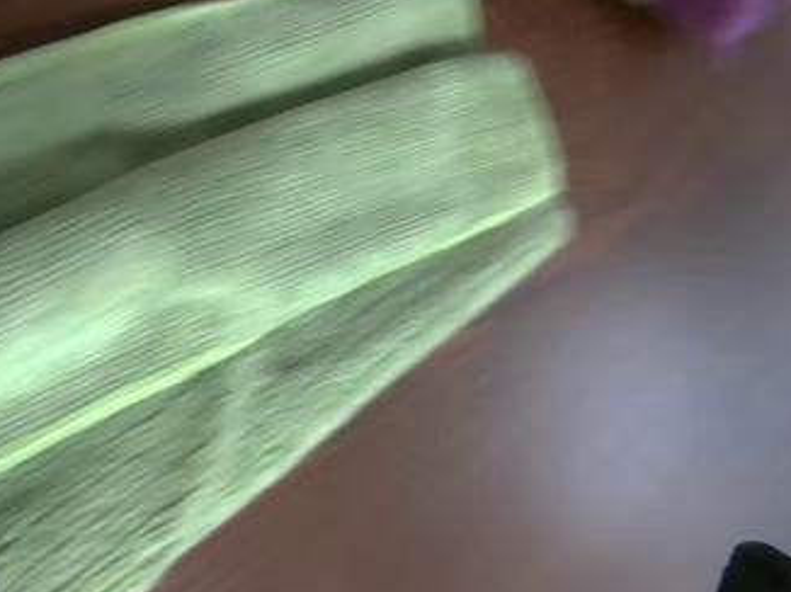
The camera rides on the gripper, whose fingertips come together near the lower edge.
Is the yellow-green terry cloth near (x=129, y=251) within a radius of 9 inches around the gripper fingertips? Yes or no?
Yes
